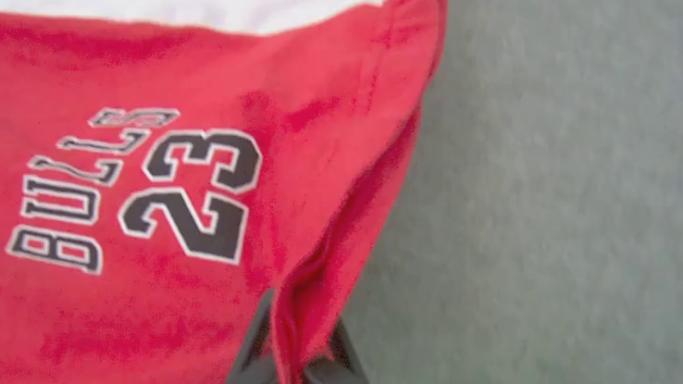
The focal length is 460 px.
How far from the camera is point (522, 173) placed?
0.511 feet

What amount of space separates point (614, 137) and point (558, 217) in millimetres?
35

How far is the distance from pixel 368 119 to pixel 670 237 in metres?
0.101

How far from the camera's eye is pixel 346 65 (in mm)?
144

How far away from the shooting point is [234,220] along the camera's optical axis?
0.129m

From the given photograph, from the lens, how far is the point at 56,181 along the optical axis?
142 millimetres

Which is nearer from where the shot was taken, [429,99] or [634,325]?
[634,325]

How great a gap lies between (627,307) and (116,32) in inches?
7.53

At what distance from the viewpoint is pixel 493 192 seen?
0.504 feet

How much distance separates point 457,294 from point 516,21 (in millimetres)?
104

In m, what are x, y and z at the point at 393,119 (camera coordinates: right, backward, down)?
(0.014, -0.129, -0.019)

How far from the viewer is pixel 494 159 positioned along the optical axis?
0.518 feet

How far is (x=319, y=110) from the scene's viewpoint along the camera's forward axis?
14.0cm

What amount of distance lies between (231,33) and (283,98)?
3.8 centimetres

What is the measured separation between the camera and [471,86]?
0.168 meters

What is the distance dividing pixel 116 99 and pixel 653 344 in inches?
7.47

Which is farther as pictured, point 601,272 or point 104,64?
point 104,64

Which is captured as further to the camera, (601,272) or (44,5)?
(44,5)

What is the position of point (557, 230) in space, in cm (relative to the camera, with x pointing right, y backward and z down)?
(6.7, -14.8, 1.3)

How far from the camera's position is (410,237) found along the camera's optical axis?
14.9 centimetres

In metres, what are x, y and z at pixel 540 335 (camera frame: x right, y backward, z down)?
(0.059, -0.137, 0.043)
